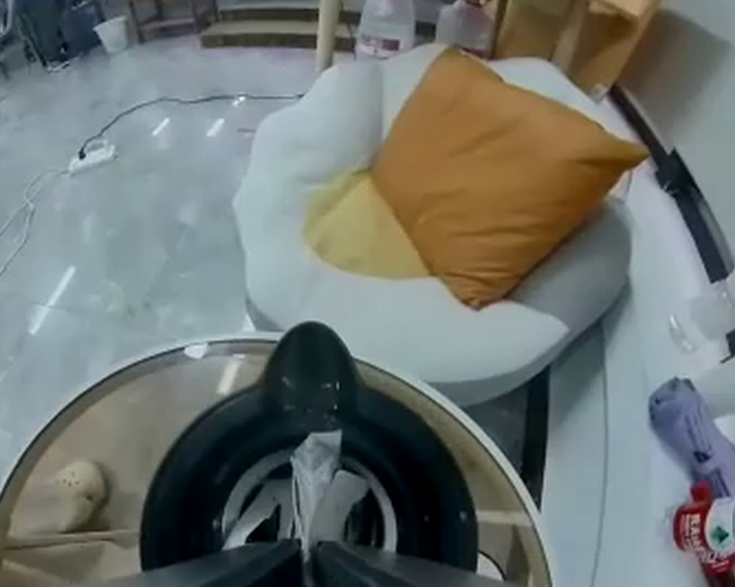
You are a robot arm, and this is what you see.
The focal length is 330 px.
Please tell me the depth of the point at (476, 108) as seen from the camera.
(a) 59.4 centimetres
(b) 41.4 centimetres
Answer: a
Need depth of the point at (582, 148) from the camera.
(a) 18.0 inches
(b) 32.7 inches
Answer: a
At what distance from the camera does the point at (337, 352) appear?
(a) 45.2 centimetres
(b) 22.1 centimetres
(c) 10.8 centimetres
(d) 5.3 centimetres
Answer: c
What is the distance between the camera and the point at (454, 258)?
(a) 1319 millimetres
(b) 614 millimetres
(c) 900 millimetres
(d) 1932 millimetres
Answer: b
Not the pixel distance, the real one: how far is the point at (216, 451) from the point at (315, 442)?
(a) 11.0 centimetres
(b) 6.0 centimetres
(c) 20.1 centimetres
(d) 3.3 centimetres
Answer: d
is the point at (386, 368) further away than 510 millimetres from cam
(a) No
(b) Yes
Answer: a
